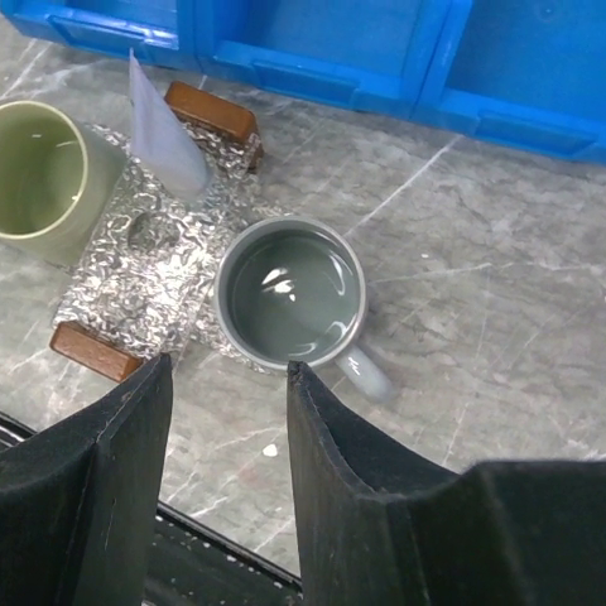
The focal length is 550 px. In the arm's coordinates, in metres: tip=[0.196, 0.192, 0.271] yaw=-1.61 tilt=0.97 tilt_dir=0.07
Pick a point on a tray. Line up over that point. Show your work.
Tray: pixel (150, 283)
Going straight down, the gripper lands at: (296, 356)
Gap right in the picture ~ -0.089 m
Gap up in the picture ~ 0.048 m
Picture right, in the arm's axes = (cos(yaw), sin(yaw)) = (cos(-1.61), sin(-1.61)) = (-0.039, -0.999)
Picture up, in the arm's axes = (-sin(yaw), cos(yaw)) = (0.999, -0.039)
Move = gap right * picture right + gap up * picture up = -0.089 * (-0.039, -0.999) + 0.048 * (0.999, -0.039) = (0.051, 0.087) m
Goal = tip + move = (0.196, 0.192) + (0.051, 0.087) = (0.247, 0.279) m
Length of the move = sqrt(0.051**2 + 0.087**2) = 0.101 m
Lined up already (within 0.02 m)? 0.101 >= 0.02, so no
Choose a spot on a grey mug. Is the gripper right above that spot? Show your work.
Grey mug: pixel (293, 293)
Going straight down, the gripper lands at: (296, 356)
Gap right in the picture ~ -0.001 m
Gap up in the picture ~ 0.046 m
Picture right, in the arm's axes = (cos(yaw), sin(yaw)) = (cos(-1.61), sin(-1.61)) = (-0.039, -0.999)
Picture up, in the arm's axes = (-sin(yaw), cos(yaw)) = (0.999, -0.039)
Move = gap right * picture right + gap up * picture up = -0.001 * (-0.039, -0.999) + 0.046 * (0.999, -0.039) = (0.046, -0.001) m
Goal = tip + move = (0.196, 0.192) + (0.046, -0.001) = (0.242, 0.191) m
Length of the move = sqrt(0.046**2 + (-0.001)**2) = 0.046 m
Lined up (within 0.02 m)? 0.046 >= 0.02, so no
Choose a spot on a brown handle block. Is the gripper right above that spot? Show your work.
Brown handle block: pixel (96, 352)
Going straight down, the gripper lands at: (296, 356)
Gap right in the picture ~ -0.118 m
Gap up in the picture ~ 0.002 m
Picture right, in the arm's axes = (cos(yaw), sin(yaw)) = (cos(-1.61), sin(-1.61)) = (-0.039, -0.999)
Picture up, in the arm's axes = (-sin(yaw), cos(yaw)) = (0.999, -0.039)
Move = gap right * picture right + gap up * picture up = -0.118 * (-0.039, -0.999) + 0.002 * (0.999, -0.039) = (0.007, 0.118) m
Goal = tip + move = (0.196, 0.192) + (0.007, 0.118) = (0.203, 0.310) m
Length of the move = sqrt(0.007**2 + 0.118**2) = 0.118 m
Lined up (within 0.02 m)? 0.118 >= 0.02, so no
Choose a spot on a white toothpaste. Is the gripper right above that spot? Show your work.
White toothpaste: pixel (164, 133)
Going straight down, the gripper lands at: (296, 356)
Gap right in the picture ~ -0.058 m
Gap up in the picture ~ 0.118 m
Picture right, in the arm's axes = (cos(yaw), sin(yaw)) = (cos(-1.61), sin(-1.61)) = (-0.039, -0.999)
Picture up, in the arm's axes = (-sin(yaw), cos(yaw)) = (0.999, -0.039)
Move = gap right * picture right + gap up * picture up = -0.058 * (-0.039, -0.999) + 0.118 * (0.999, -0.039) = (0.120, 0.053) m
Goal = tip + move = (0.196, 0.192) + (0.120, 0.053) = (0.316, 0.245) m
Length of the move = sqrt(0.120**2 + 0.053**2) = 0.131 m
Lined up (within 0.02 m)? 0.131 >= 0.02, so no
